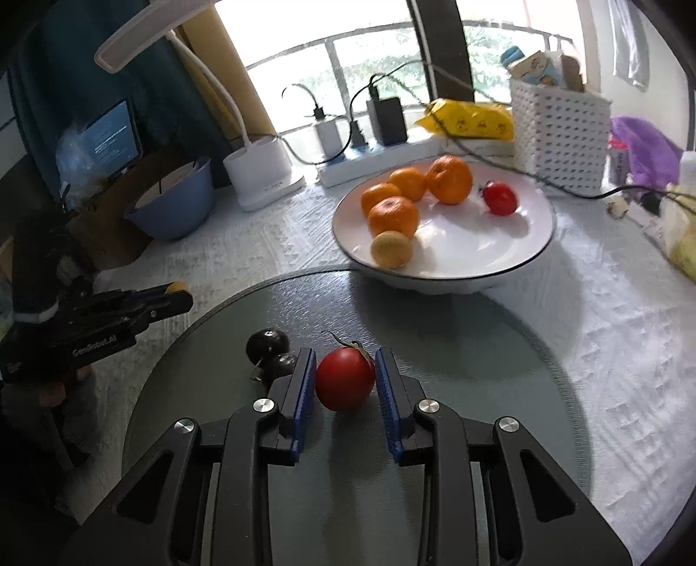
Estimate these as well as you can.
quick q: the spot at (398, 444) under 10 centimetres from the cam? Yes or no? Yes.
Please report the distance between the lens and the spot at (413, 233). 18.7 centimetres.
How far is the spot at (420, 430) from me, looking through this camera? 7.1 centimetres.
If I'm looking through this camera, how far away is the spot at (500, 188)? 18.1 centimetres.
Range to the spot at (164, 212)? 29.6 centimetres.
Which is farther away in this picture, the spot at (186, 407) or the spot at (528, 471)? The spot at (186, 407).
